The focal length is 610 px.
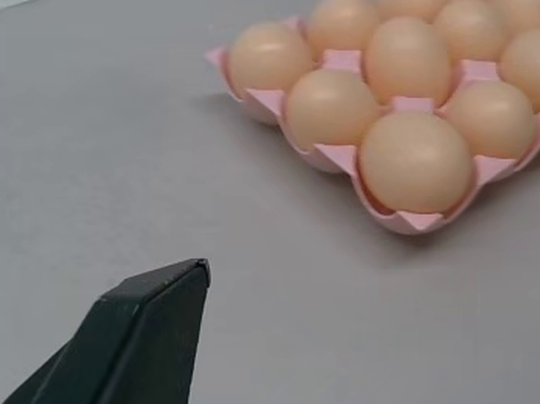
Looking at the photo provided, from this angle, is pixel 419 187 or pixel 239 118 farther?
pixel 239 118

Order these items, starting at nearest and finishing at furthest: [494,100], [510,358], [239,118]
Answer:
[510,358] → [494,100] → [239,118]

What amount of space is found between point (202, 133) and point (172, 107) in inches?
0.95

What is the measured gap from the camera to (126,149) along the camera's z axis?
0.274 meters

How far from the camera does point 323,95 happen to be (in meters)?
0.236

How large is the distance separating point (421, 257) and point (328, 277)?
0.039 m

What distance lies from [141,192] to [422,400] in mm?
140

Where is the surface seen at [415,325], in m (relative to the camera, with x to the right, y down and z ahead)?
(0.051, 0.044, 0.207)

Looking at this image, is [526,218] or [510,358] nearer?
[510,358]

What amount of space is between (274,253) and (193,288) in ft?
0.445

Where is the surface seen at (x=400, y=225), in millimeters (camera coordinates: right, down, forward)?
(49, 9, 223)

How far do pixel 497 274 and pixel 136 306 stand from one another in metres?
0.182

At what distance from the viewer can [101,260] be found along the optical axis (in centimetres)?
22.8

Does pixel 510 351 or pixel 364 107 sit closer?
pixel 510 351

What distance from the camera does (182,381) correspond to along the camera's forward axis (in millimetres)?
90

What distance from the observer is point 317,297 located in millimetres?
216

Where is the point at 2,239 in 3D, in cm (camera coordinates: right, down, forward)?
(-9.8, 1.4, 23.6)

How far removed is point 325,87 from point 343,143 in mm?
22

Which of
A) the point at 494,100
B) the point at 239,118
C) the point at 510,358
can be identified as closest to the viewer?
the point at 510,358

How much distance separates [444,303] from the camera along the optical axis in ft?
0.704

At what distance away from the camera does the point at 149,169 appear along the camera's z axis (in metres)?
0.266

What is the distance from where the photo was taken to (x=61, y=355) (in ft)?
0.235

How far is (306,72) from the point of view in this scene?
0.863ft
